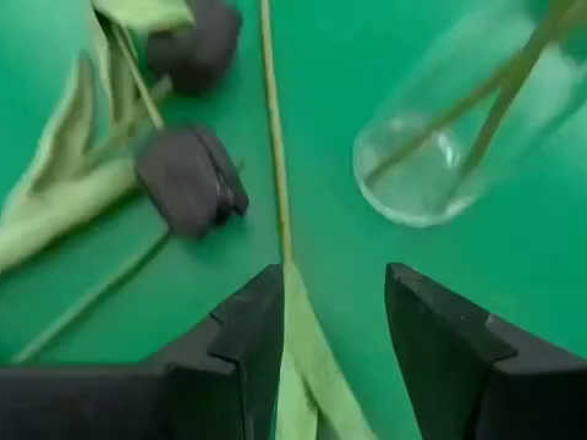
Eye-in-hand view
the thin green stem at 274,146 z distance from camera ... 189 mm.
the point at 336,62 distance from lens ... 206 mm.
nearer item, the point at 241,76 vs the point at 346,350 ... The point at 346,350.
